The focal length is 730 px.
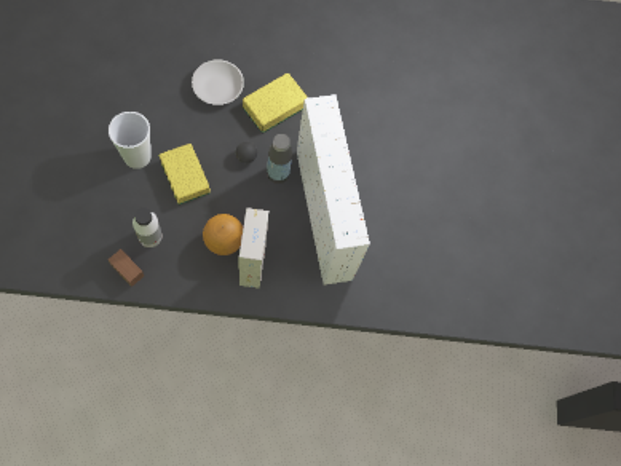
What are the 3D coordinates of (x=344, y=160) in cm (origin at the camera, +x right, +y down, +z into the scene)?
(5.6, -12.2, 123.6)

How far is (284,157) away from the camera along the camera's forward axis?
4.383ft

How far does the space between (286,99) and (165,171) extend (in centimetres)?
28.0

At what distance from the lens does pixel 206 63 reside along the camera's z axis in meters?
1.483

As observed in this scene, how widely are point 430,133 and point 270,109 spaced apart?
0.328m

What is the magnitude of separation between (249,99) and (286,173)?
0.175 m

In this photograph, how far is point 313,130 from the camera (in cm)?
125.1

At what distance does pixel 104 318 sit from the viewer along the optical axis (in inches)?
88.71

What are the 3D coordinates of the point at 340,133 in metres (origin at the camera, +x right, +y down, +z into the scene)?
(0.051, -0.170, 1.254)

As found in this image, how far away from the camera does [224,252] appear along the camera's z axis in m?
1.328

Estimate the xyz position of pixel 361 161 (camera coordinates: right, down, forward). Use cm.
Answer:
(10.1, -14.1, 146.3)

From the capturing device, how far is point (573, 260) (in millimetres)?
1427

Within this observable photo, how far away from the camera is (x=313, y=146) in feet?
4.101

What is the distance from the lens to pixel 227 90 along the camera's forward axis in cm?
149.0

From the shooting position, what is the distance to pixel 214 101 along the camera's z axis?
1476 mm
